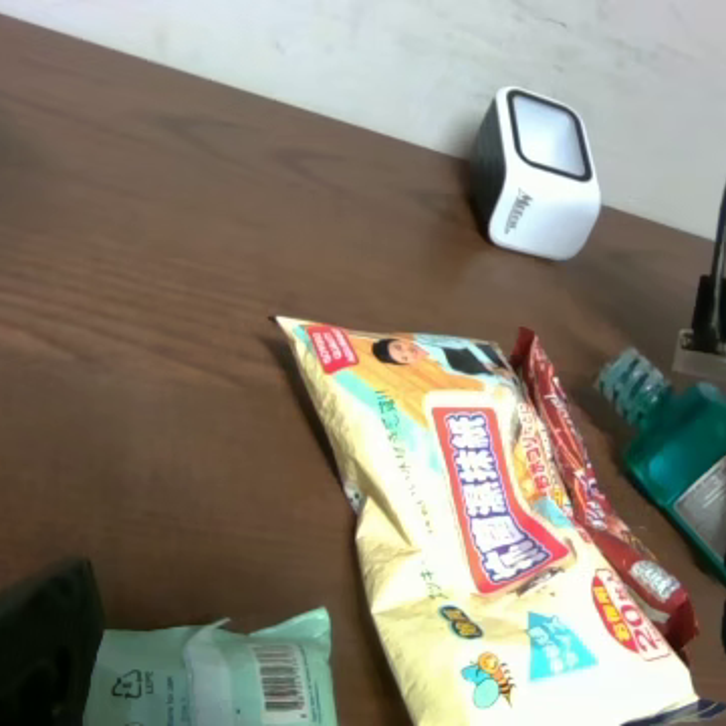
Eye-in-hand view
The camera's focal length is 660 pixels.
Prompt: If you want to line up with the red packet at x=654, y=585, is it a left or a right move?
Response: right

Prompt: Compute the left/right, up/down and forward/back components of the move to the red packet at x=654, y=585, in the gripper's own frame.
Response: right: 105 millimetres, then down: 136 millimetres, then forward: 138 millimetres

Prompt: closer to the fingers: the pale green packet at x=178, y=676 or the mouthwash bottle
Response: the pale green packet

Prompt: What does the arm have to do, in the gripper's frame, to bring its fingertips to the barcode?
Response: left: 39 millimetres, then down: 104 millimetres, then forward: 70 millimetres

